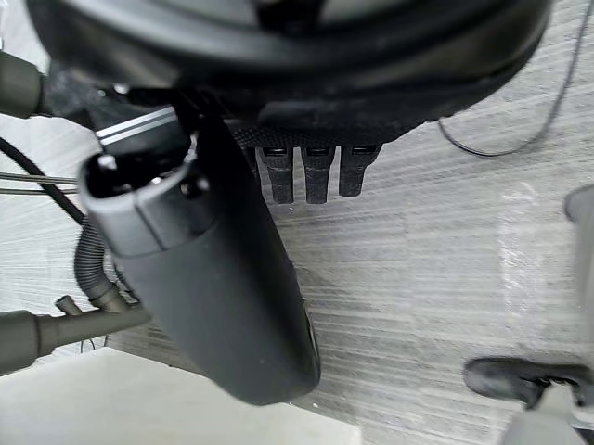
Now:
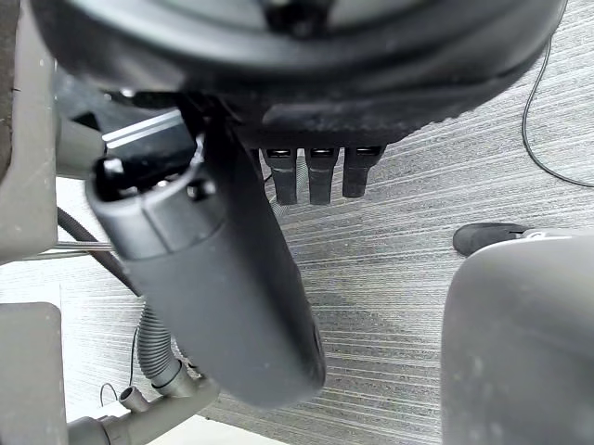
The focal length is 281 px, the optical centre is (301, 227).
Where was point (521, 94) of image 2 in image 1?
hidden
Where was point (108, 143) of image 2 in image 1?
on the gripper
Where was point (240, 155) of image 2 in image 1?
on the gripper
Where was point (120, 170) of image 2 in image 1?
on the gripper
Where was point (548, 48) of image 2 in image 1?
hidden
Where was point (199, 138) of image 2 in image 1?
on the gripper
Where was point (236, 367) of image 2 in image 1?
on the gripper
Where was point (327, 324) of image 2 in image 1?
hidden
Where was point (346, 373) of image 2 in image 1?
hidden
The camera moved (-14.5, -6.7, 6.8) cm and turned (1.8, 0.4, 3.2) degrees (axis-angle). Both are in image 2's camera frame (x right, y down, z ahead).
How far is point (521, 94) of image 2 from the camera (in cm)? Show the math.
In image 1: hidden, so can't triangulate
Depth by eye ≈ 50.6 cm
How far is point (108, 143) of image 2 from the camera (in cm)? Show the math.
In image 1: it moves with the camera, so can't triangulate
Depth by eye ≈ 5.2 cm
